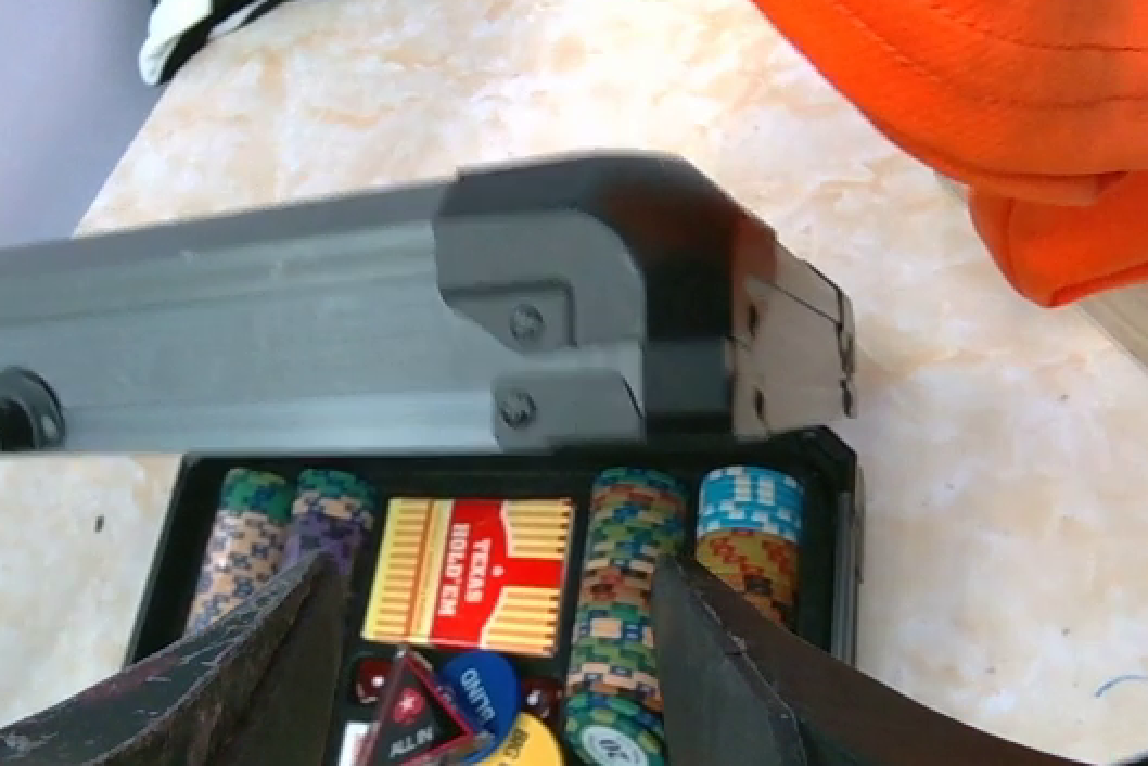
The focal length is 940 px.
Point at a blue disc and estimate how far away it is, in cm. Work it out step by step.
Position in the image: (476, 675)
Edges: (471, 651), (497, 747)
Apparent size = sqrt((497 - 471)^2 + (747 - 651)^2) = 99 px
True size ≈ 4.0 cm
Distance = focal length * true size / apparent size = 940 * 4.0 / 99 = 38.0 cm
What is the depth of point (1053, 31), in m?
0.12
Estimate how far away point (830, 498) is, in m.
0.35
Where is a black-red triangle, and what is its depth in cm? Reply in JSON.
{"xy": [426, 734], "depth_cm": 37.3}
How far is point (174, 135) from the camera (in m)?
0.67
